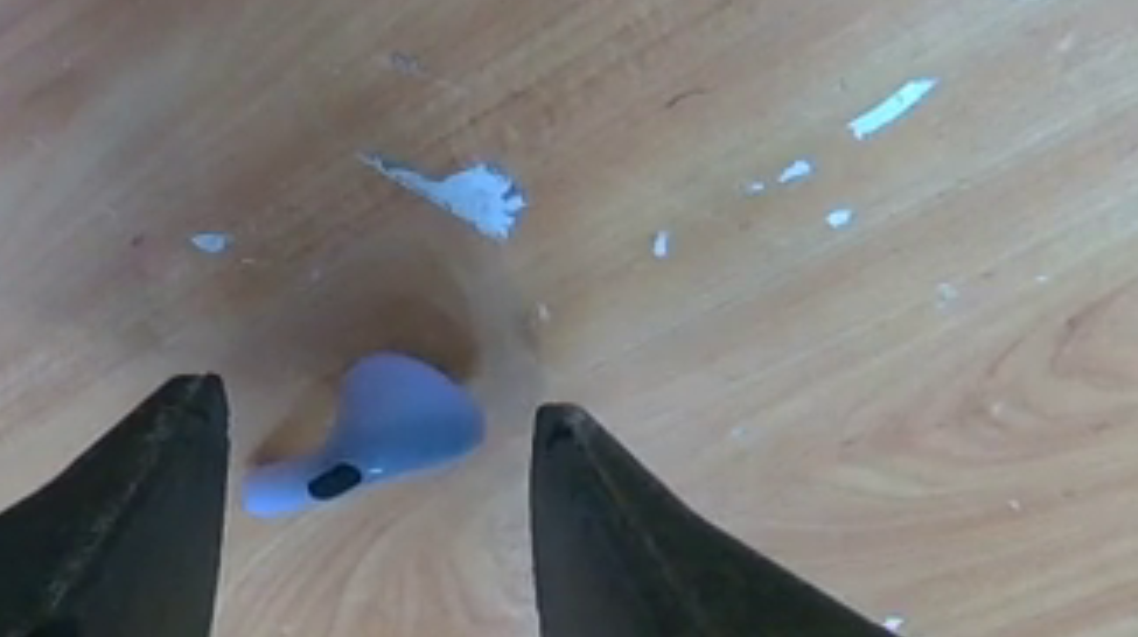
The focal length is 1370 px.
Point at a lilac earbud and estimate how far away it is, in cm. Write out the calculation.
Location: (411, 421)
Edge pixels: (340, 383), (371, 480)
Apparent span = sqrt((371 - 340)^2 + (480 - 383)^2) = 102 px
Real span ≈ 1.1 cm
Depth = focal length * real span / apparent span = 1370 * 1.1 / 102 = 14.8 cm
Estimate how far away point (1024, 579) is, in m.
0.170
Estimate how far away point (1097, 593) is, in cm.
17.1
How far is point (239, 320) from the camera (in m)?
0.153
